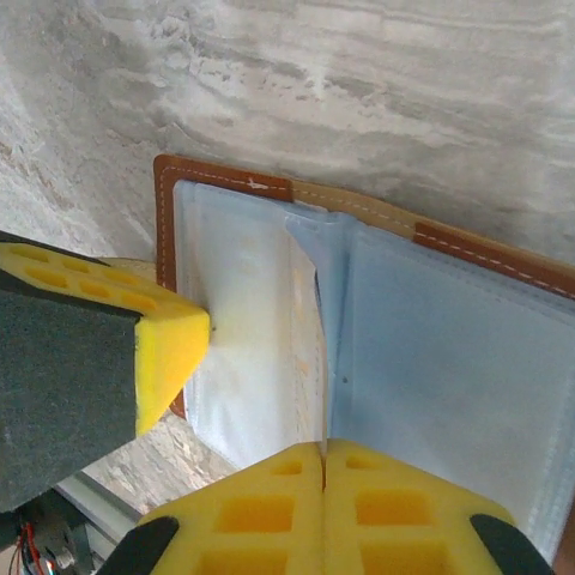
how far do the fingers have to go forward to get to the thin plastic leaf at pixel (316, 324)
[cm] 3.8 cm.
